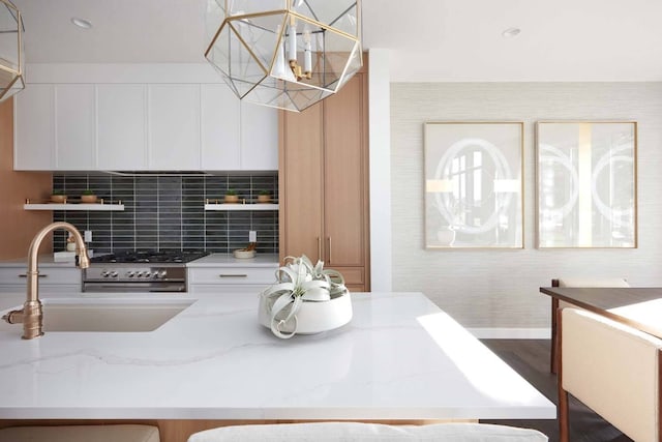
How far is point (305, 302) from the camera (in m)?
1.044
